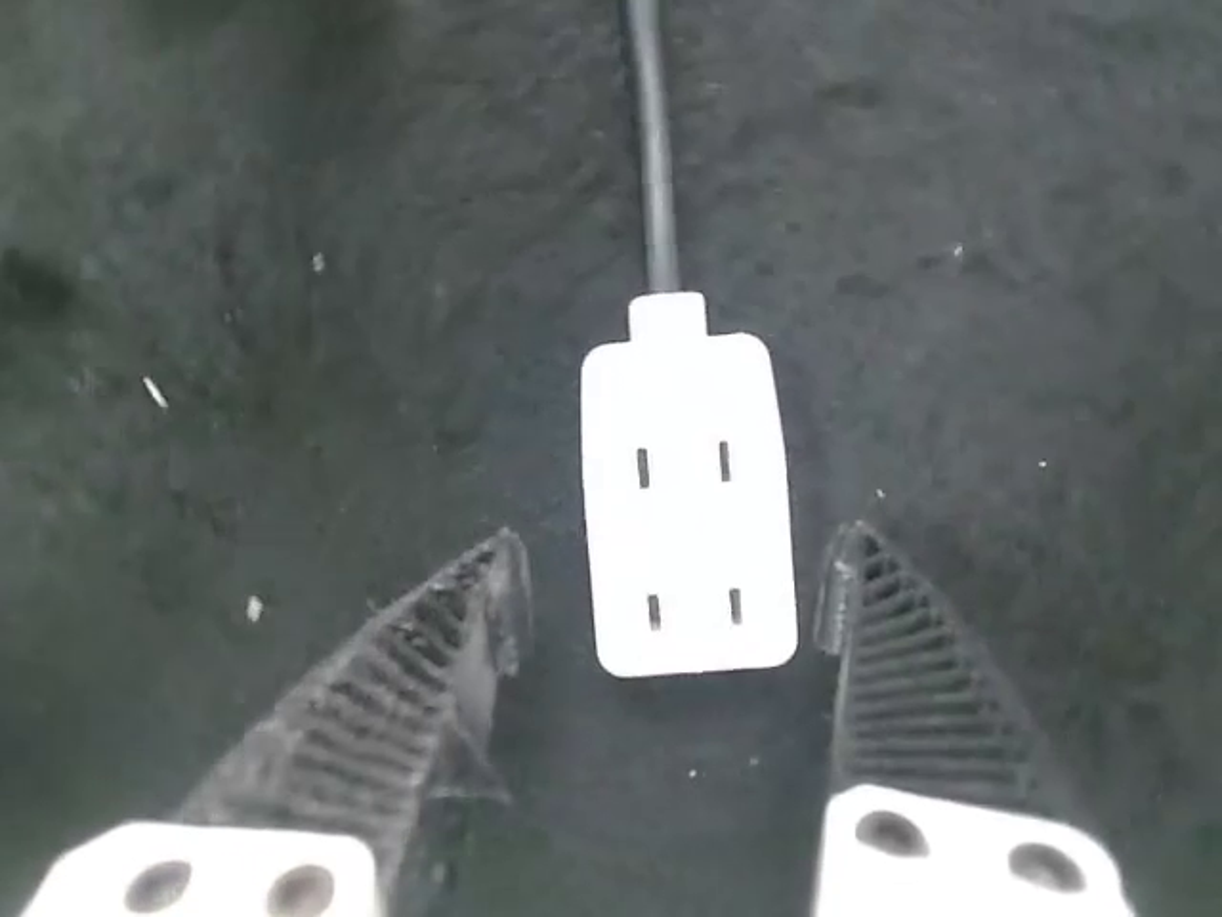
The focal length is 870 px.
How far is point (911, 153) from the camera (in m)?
0.139
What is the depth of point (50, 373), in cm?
14.4
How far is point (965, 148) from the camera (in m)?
0.139
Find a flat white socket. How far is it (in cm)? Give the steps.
Position in the image: (688, 499)
Edges: (670, 295), (700, 670)
Span in the image = sqrt((700 - 670)^2 + (670 - 295)^2) = 376 px
Actual span: about 5.6 cm
Distance = focal length * actual span / span in the image = 870 * 5.6 / 376 = 13.0 cm
